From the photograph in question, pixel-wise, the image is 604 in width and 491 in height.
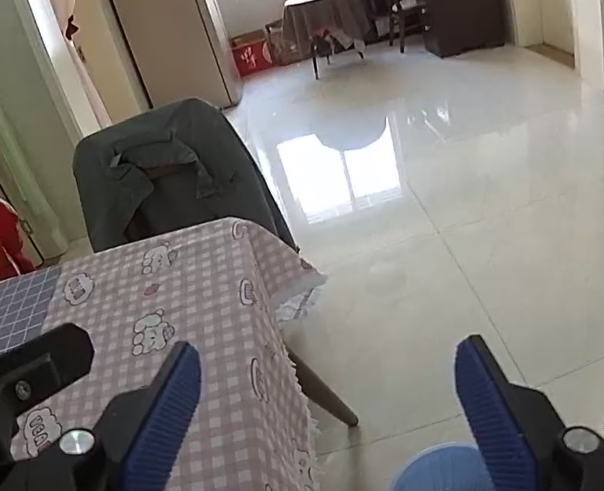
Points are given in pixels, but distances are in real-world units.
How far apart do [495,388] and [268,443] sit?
0.39m

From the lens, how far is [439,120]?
2.62 metres

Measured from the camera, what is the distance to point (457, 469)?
83.5 cm

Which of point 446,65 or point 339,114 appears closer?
point 339,114

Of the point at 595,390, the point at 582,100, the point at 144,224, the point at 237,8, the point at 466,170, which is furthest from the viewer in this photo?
the point at 237,8

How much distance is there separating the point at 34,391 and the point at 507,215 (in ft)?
6.06

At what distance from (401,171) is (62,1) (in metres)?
2.23

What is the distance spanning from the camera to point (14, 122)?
217.8cm

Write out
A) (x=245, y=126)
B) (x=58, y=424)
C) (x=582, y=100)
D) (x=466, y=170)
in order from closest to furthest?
(x=58, y=424) → (x=466, y=170) → (x=582, y=100) → (x=245, y=126)

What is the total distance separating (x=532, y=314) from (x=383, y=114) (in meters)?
1.92

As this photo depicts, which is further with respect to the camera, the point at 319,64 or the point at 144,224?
the point at 319,64

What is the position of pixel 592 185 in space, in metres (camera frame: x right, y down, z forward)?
(1.219, -0.246, 1.711)

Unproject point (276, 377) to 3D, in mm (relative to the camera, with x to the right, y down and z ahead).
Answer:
(-32, 163, 565)

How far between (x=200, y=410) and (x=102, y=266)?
0.41m

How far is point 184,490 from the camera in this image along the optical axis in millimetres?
394

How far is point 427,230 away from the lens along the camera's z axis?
1.81 meters

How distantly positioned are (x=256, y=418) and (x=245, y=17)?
4.99m

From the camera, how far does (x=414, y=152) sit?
235.8 cm

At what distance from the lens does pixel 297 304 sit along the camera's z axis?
3.053 feet

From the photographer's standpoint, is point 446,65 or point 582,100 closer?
point 582,100

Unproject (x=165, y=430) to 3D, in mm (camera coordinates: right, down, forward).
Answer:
(-31, 41, 96)

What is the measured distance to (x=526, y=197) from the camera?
1779 millimetres

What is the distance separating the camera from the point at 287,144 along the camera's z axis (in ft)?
9.49
